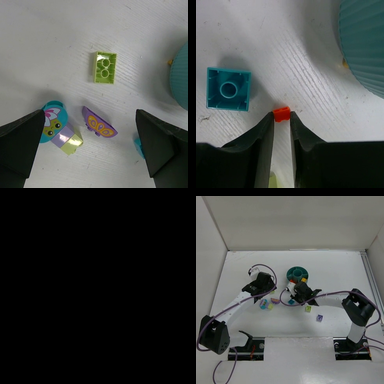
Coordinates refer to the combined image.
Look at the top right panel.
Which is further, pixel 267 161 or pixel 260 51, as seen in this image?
pixel 260 51

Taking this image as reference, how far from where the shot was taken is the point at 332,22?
0.142 metres

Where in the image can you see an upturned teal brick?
(228,88)

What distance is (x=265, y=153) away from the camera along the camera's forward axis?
3.28 inches

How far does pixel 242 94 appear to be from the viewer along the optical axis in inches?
4.89

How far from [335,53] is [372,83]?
51 millimetres

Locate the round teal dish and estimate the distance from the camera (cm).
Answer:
[380, 51], 8.3 cm

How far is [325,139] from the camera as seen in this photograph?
0.169 meters

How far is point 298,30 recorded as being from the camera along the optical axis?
0.453 ft

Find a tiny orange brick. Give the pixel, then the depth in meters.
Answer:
(282, 113), 0.146 meters

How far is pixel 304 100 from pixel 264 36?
7.0 cm

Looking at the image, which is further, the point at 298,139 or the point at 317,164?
the point at 298,139

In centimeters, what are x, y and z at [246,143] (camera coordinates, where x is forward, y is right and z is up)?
(7.5, -2.1, -2.4)

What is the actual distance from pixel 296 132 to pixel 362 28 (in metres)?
0.073

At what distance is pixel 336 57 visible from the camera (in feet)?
0.493

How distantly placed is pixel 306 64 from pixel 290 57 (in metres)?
0.017

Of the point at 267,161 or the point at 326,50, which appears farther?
the point at 326,50

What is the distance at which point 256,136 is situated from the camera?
0.086m

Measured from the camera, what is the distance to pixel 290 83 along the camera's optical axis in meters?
0.148

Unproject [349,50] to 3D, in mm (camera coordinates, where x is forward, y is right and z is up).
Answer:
(115, 44, 33)
